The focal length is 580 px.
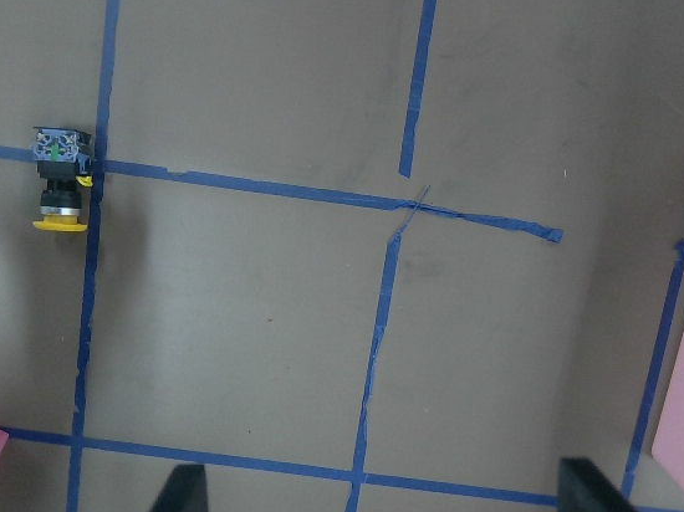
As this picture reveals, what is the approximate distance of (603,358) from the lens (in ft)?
1.592

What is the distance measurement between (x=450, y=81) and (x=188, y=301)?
274 mm

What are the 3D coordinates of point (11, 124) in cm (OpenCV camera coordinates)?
(-26.0, -10.3, 45.2)

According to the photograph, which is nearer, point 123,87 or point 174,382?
point 123,87

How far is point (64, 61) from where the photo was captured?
447mm

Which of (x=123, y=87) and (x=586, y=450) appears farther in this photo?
(x=586, y=450)

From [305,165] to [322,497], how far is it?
0.285m

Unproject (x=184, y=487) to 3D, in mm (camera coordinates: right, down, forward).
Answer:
(-36, 53, 130)

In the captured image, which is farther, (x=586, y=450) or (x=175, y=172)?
(x=586, y=450)

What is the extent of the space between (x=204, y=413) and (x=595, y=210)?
36.3cm

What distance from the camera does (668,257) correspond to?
475mm

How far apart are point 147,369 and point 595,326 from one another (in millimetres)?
375

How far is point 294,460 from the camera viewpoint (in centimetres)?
49.3

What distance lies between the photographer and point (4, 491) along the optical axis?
19.38 inches

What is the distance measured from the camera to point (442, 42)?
45.0cm

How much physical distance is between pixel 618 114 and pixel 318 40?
0.243 m

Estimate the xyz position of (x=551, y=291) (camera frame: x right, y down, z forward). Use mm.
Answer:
(172, 29, 477)

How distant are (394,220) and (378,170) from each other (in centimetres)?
4.2

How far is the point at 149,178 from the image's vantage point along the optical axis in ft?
1.509

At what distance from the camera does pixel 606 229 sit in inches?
18.55

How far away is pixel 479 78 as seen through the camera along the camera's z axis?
454 mm
